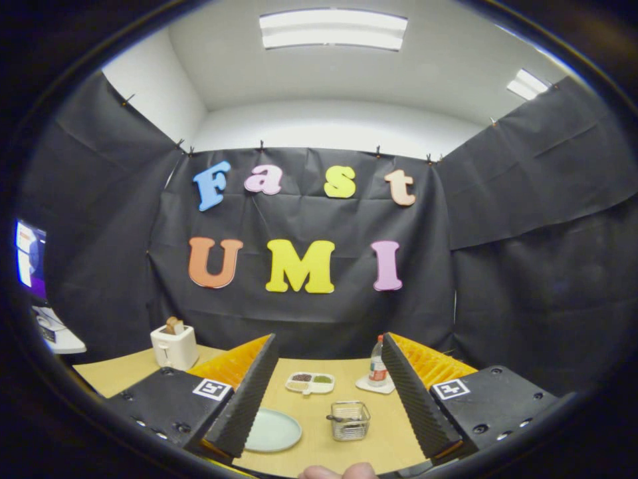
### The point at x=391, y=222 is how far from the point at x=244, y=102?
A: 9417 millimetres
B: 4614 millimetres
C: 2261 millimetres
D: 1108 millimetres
C

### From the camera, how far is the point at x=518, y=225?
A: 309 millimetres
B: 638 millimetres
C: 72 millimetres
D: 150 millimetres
B

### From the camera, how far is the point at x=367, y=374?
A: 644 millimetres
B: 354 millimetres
A

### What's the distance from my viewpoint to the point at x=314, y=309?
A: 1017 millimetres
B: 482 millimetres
A

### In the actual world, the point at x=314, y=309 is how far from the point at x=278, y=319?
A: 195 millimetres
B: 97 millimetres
A

